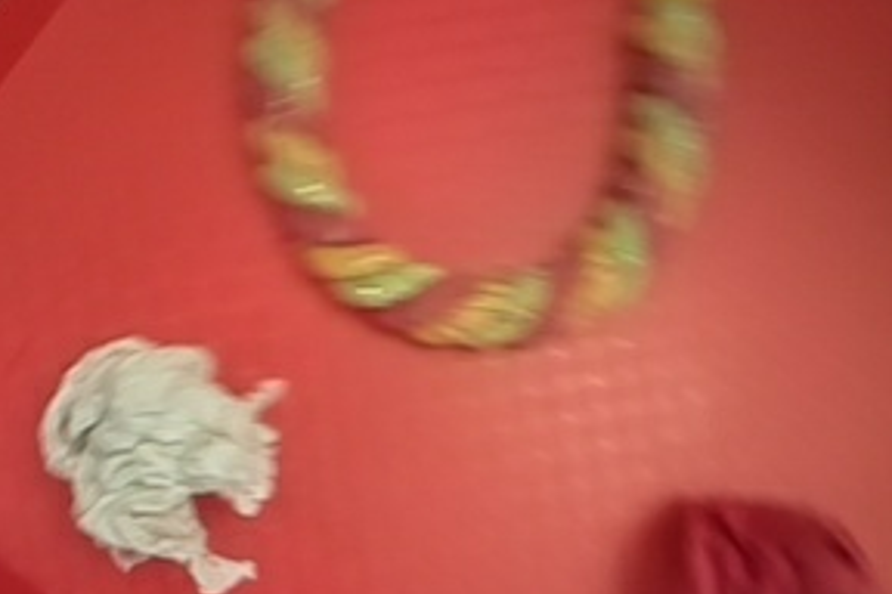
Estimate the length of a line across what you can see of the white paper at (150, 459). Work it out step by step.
True span ≈ 5.3 cm
Edges: (38, 435), (273, 487)
Apparent span = √((273 − 38)² + (487 − 435)²) = 241 px
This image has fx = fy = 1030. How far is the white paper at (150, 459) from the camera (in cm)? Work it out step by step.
Depth = focal length × true span ÷ apparent span = 1030 × 5.3 ÷ 241 = 22.7 cm
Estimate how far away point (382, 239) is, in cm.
25.4
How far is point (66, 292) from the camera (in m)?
0.252
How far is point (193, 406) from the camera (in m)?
0.209
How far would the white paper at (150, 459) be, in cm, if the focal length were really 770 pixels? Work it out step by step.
Depth = focal length × true span ÷ apparent span = 770 × 5.3 ÷ 241 = 16.9 cm
